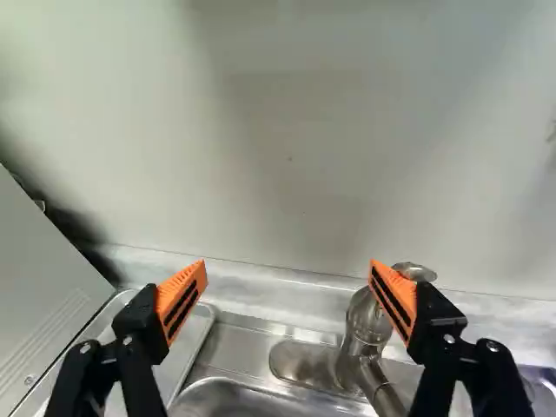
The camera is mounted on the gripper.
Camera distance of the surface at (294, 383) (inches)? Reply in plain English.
The surface at (294, 383) sits 12.4 in from the camera.
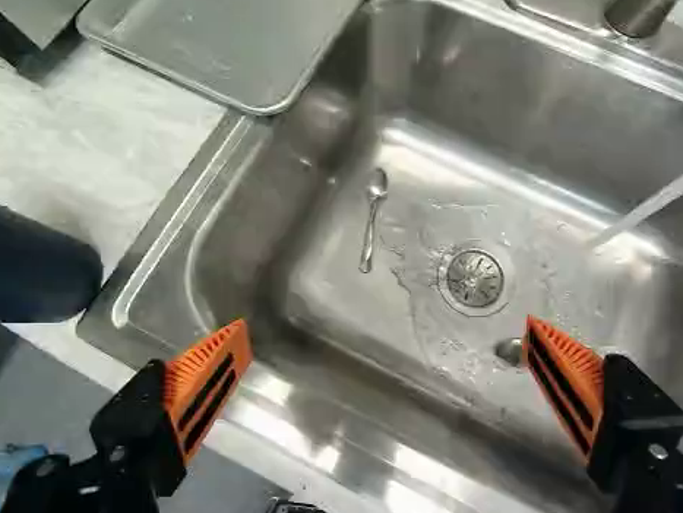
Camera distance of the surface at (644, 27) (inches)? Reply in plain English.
The surface at (644, 27) sits 11.7 in from the camera.
